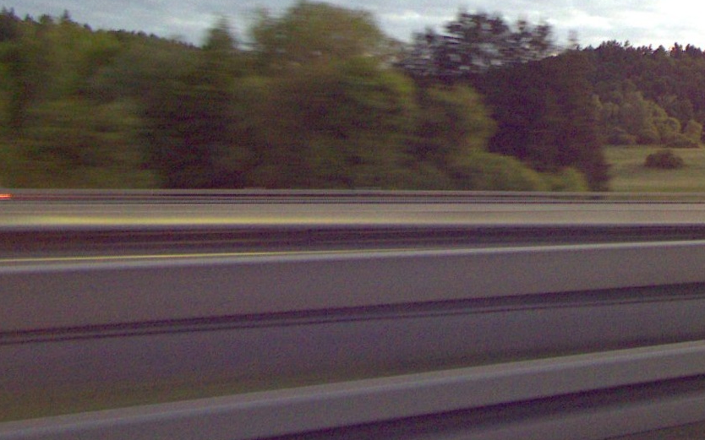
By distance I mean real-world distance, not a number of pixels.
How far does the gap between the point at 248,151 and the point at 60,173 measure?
53.2 feet

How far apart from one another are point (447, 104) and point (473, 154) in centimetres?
405

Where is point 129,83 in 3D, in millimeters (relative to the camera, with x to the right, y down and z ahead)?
(-18407, -11263, 74485)

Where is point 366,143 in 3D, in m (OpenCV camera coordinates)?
(1.03, -4.92, 56.66)

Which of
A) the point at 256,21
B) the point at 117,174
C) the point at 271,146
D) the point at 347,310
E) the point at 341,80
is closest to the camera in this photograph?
the point at 347,310

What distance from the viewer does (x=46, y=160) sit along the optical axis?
170 feet

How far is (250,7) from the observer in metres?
79.3

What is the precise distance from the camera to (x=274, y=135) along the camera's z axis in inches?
2225

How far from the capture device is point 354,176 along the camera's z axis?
56.3m

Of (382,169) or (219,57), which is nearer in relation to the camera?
(382,169)

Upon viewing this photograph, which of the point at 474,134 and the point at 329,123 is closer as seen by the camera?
the point at 329,123

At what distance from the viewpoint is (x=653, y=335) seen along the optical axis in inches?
306

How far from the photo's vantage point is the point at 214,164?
66.3 metres

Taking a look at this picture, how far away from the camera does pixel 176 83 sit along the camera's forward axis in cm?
6900

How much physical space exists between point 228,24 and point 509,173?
33.8 meters

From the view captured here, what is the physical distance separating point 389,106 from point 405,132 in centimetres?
329

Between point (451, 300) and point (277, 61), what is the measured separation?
74.8 meters

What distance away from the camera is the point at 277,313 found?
9.70ft

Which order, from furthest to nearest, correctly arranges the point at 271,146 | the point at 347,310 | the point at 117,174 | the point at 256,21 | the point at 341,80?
the point at 256,21, the point at 271,146, the point at 341,80, the point at 117,174, the point at 347,310

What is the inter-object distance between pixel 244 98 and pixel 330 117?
12485 millimetres

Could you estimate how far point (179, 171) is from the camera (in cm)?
7032

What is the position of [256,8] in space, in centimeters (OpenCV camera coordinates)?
(-870, -1902, 7932)

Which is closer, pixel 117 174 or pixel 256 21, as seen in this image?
pixel 117 174
